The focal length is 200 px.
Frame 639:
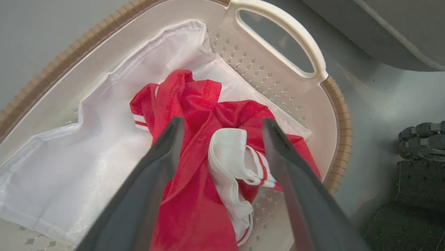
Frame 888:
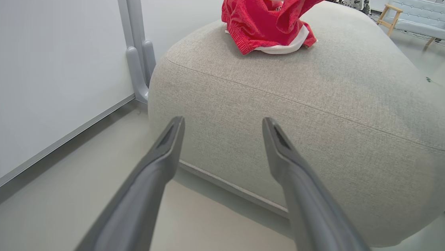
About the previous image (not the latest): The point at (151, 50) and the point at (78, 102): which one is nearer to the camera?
the point at (78, 102)

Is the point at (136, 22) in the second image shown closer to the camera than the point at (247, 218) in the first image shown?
no

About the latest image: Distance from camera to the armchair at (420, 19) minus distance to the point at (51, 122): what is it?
1293 mm

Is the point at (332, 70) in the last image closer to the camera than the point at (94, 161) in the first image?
no

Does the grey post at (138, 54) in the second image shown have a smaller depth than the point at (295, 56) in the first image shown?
no

